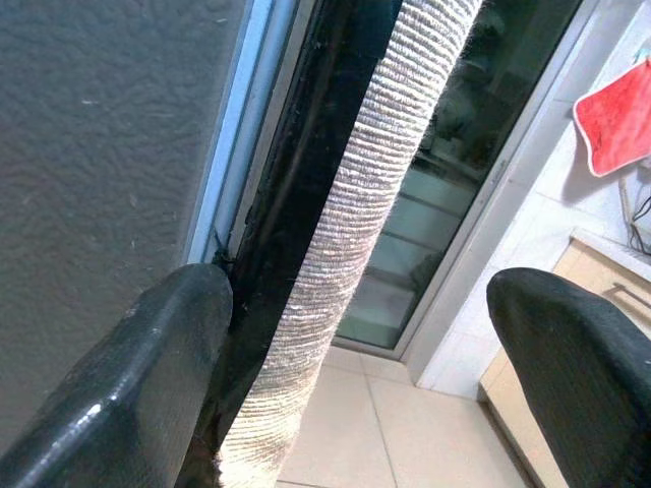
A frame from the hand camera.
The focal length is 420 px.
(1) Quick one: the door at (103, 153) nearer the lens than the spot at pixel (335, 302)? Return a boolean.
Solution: True
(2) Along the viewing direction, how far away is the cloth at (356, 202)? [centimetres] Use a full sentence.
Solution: Along the camera's viewing axis, the cloth at (356, 202) is 9 cm out.
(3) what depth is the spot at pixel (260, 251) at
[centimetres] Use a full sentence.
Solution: From the viewpoint of this photo, the spot at pixel (260, 251) is 9 cm away.
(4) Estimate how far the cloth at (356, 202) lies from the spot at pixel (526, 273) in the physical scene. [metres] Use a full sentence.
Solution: The spot at pixel (526, 273) and the cloth at (356, 202) sit about 0.04 m from each other.
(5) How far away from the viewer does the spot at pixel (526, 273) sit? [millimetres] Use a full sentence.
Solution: The camera sees the spot at pixel (526, 273) at a depth of 93 mm.
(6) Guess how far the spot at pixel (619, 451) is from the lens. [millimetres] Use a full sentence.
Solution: Looking through the camera, the spot at pixel (619, 451) is about 61 mm away.
